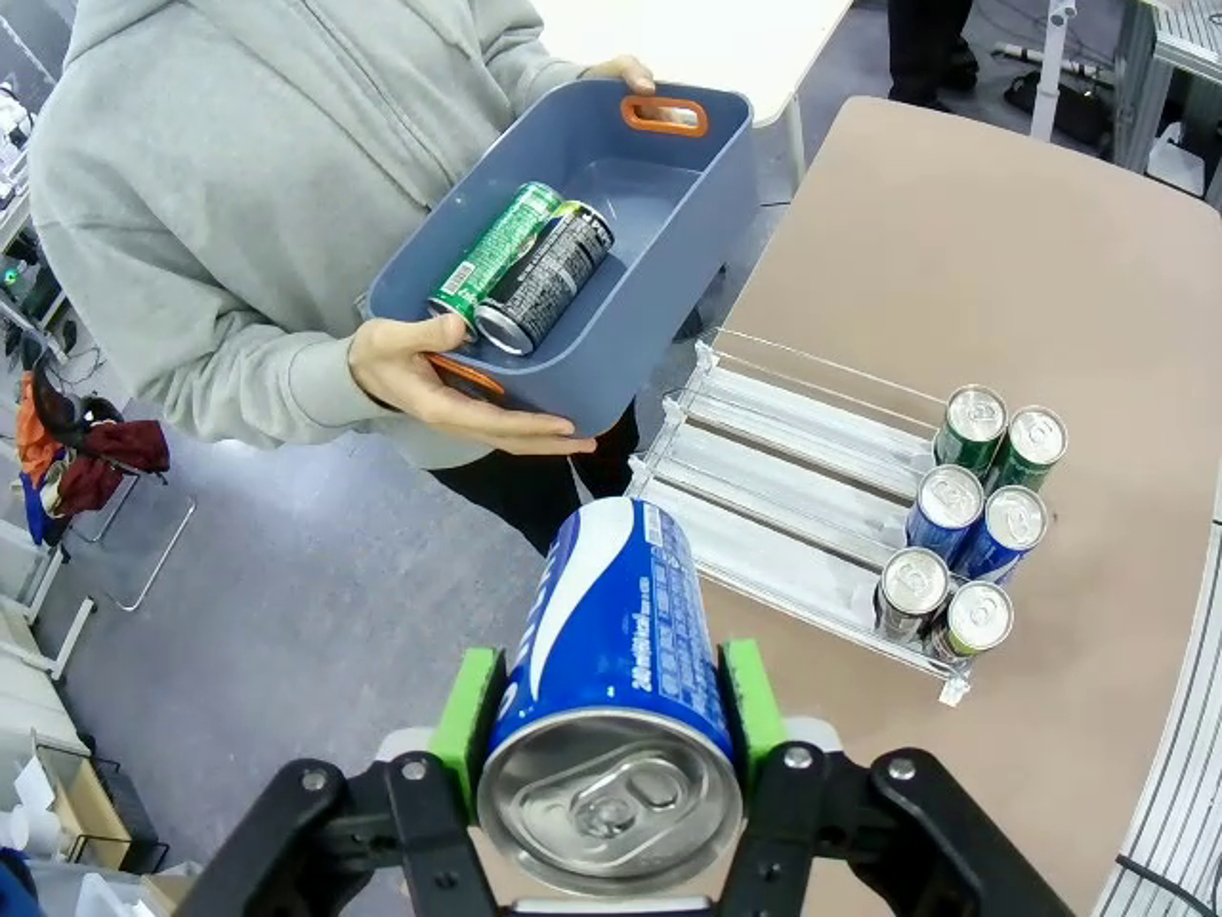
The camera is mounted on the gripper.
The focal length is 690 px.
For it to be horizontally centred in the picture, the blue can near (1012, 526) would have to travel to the left.
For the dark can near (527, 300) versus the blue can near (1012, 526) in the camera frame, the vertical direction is up.
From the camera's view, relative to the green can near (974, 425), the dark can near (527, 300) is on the left.
